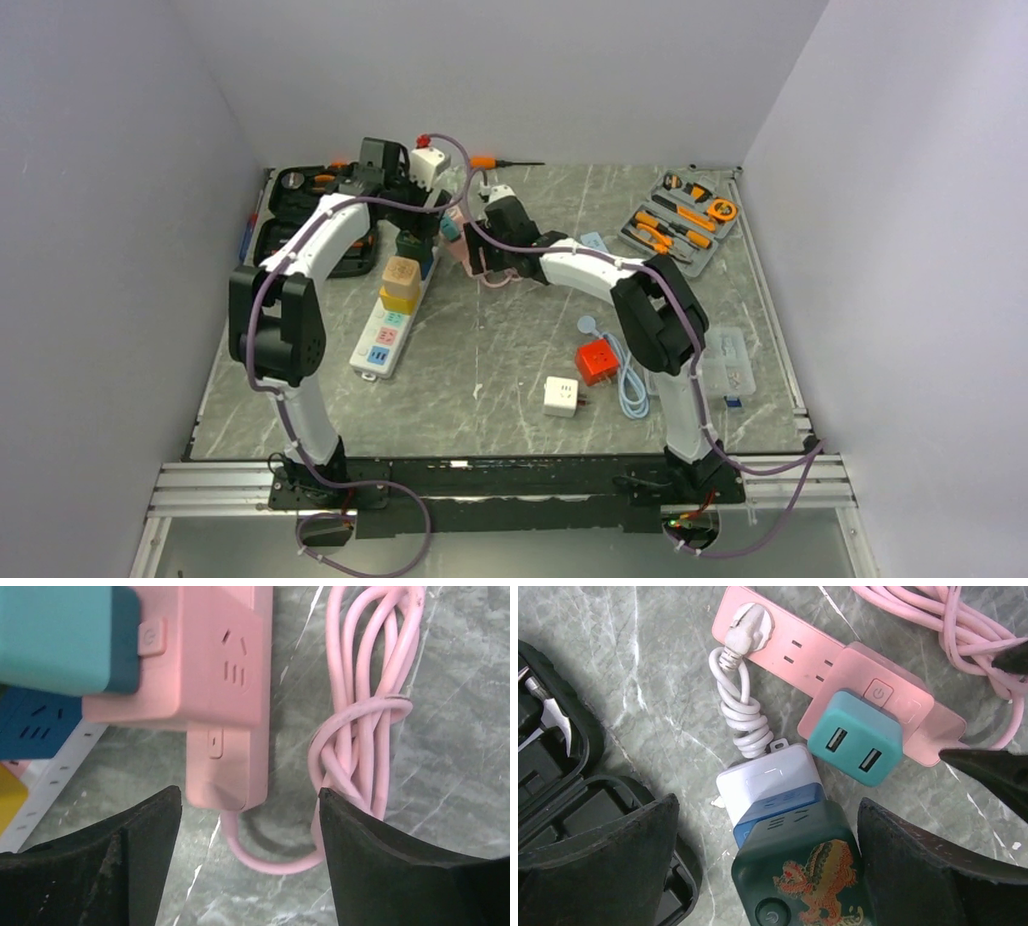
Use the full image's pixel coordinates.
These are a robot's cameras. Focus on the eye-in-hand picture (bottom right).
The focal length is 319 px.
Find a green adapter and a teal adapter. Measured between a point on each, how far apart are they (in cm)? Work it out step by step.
Green adapter: pixel (800, 880), depth ≈ 13.2 cm
Teal adapter: pixel (855, 737), depth ≈ 14.2 cm
Gap across the image ≈ 6.5 cm
Depth gap = 14.2 − 13.2 = 1.0 cm
Distance = √(gap across the image² + depth gap²) = √(6.5² + 1.0²) = 6.6 cm
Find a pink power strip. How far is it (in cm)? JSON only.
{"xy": [793, 648], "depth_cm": 23.3}
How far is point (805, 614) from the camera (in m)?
0.263
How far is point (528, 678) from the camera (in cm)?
26.9
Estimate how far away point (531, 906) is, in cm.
6.1
